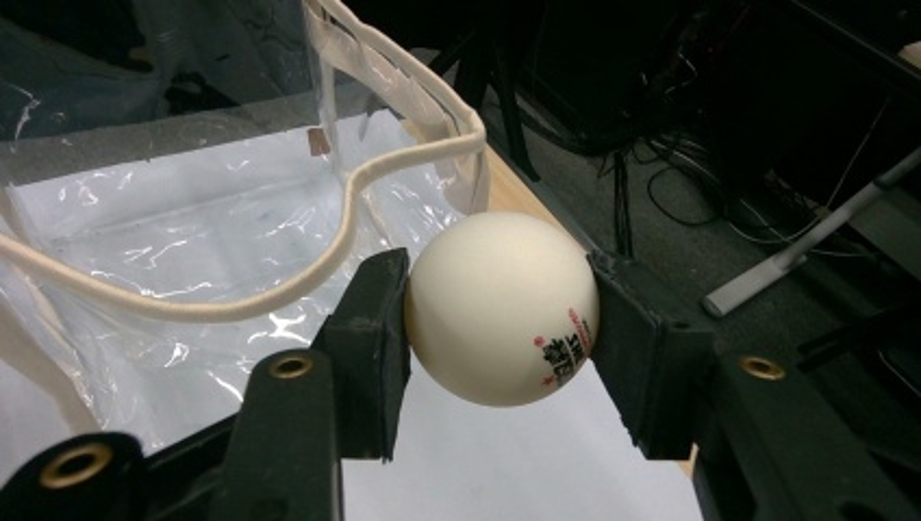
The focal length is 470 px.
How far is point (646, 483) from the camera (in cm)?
33.5
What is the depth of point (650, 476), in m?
0.339
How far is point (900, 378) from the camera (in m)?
0.767
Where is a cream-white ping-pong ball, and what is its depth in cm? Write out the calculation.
Position in the image: (502, 289)
Opposite edges: (407, 309), (598, 309)
Span in the image = 598 - 407 = 191 px
Actual span ≈ 3.5 cm
Depth = focal length × actual span / span in the image = 470 × 3.5 / 191 = 8.6 cm
